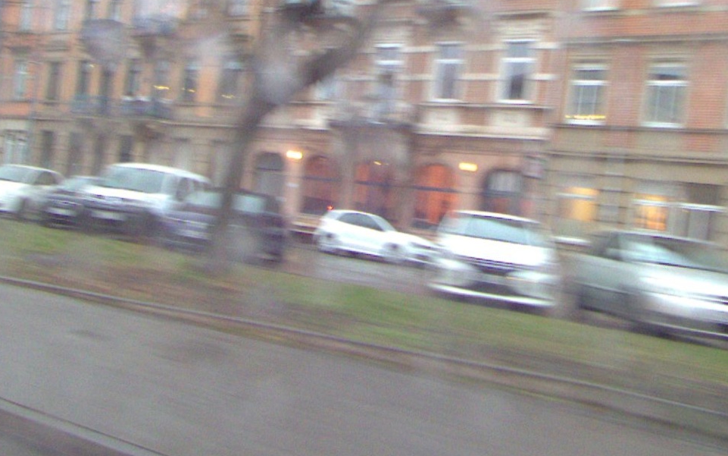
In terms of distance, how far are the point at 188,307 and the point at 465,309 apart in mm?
3756

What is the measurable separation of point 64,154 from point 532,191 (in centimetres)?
2576

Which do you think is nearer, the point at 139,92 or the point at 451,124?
the point at 451,124

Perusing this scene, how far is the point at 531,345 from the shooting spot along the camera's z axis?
7.72 metres

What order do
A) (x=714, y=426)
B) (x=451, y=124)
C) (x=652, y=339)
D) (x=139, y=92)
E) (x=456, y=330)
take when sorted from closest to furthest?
(x=714, y=426), (x=456, y=330), (x=652, y=339), (x=451, y=124), (x=139, y=92)

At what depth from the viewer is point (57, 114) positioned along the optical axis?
39145 mm

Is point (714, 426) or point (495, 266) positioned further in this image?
point (495, 266)

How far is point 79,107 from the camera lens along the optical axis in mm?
36276

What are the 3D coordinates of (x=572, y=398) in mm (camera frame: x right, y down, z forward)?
(1724, 1358, 6185)

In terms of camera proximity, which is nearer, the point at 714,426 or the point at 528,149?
the point at 714,426

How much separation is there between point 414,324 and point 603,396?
267 centimetres

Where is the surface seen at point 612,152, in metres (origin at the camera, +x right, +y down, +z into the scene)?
(7.55, -2.22, 22.86)

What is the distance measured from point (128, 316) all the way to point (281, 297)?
2.06m

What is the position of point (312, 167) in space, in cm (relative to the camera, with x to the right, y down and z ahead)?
(-211, -236, 3029)

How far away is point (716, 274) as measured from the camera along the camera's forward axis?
385 inches

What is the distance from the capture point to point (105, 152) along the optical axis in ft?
120

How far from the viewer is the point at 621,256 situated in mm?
10297

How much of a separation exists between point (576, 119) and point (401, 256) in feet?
25.1

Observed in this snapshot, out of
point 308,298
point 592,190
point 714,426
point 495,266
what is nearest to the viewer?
point 714,426

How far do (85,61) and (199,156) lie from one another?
9.94 meters

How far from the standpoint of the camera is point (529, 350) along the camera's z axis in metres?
7.52

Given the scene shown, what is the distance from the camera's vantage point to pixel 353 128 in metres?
27.3

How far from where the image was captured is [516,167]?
24.6 meters
